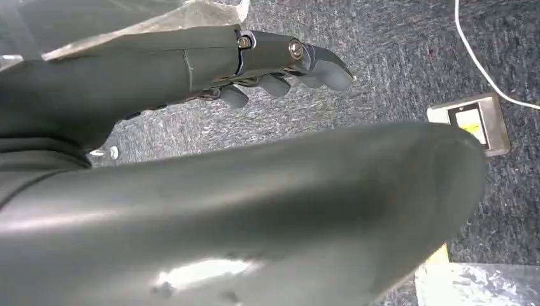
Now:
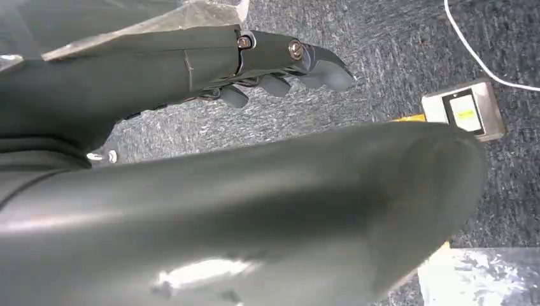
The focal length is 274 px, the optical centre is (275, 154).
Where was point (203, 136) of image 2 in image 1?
[205, 137]
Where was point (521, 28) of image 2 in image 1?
[532, 44]
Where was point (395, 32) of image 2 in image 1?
[403, 41]
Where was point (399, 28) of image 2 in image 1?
[407, 38]
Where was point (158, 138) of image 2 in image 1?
[160, 136]
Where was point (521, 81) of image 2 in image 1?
[529, 97]
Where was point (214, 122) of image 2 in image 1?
[216, 123]
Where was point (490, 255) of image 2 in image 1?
[489, 271]
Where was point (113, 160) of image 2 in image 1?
[115, 156]
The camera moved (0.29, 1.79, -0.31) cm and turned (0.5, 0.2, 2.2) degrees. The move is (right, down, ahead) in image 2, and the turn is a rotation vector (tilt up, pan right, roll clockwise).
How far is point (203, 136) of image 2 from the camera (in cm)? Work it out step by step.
Match in image 1: (205, 137)
Lens distortion: small
Without the rotation = (205, 137) rotated by (-0.5, -0.2, -2.2) degrees = (203, 142)
Shift in y = 142 - 136 = 6 px, too small to triangulate
Depth ≈ 81.8 cm
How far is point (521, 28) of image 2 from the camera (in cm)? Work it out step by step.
Match in image 1: (532, 44)
Lens distortion: small
Without the rotation = (532, 44) rotated by (-0.5, -0.2, -2.2) degrees = (525, 37)
Shift in y = 37 - 28 = 9 px, too small to triangulate
Depth ≈ 48.0 cm
